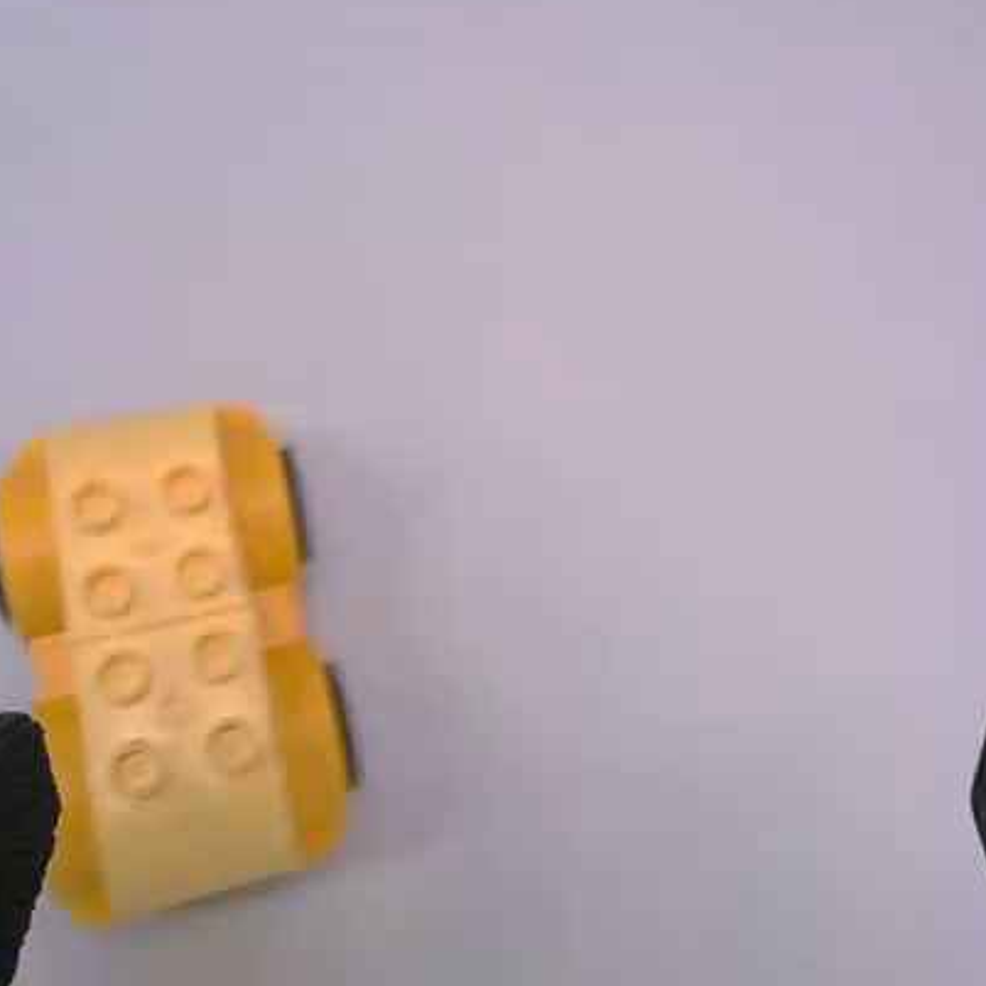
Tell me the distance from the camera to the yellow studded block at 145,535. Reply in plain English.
The camera sees the yellow studded block at 145,535 at a depth of 7.0 inches.

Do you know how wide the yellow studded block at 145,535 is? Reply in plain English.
The breadth of the yellow studded block at 145,535 is about 2.0 inches.

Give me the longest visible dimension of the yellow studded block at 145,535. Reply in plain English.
The longest measurement of the yellow studded block at 145,535 is around 3.5 inches.

